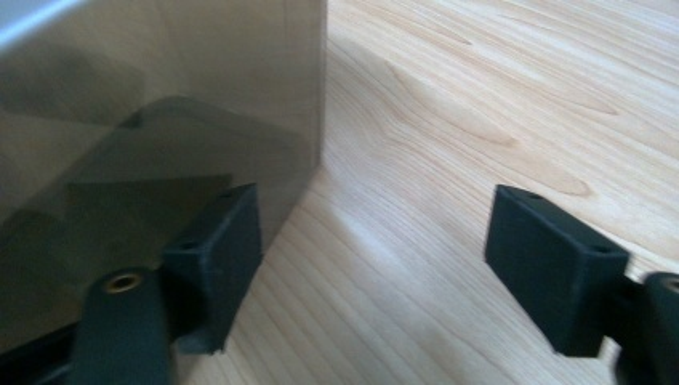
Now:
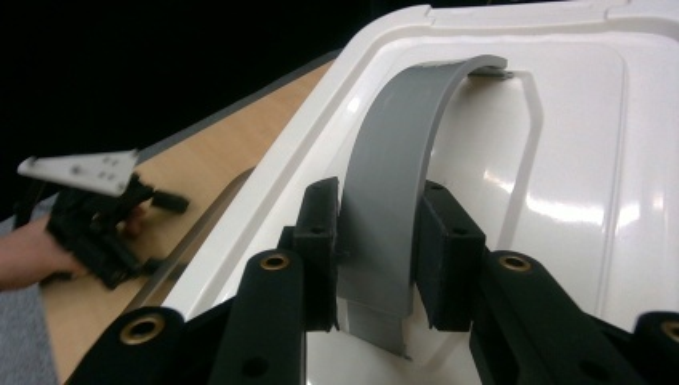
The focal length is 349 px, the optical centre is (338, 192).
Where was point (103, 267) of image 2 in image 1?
out of view
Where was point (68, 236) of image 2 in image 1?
out of view
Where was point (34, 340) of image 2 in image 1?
out of view
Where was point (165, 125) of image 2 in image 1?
out of view
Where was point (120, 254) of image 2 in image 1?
out of view
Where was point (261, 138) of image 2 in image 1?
out of view
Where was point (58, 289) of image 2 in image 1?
out of view
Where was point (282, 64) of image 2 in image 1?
out of view
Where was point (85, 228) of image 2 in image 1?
out of view
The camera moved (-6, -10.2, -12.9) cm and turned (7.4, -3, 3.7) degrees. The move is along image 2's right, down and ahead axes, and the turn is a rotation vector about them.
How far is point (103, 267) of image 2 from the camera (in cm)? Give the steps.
Match in image 1: out of view, so can't triangulate
Estimated depth ~ 30.9 cm
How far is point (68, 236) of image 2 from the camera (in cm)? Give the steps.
Match in image 1: out of view, so can't triangulate
Estimated depth ~ 31.0 cm
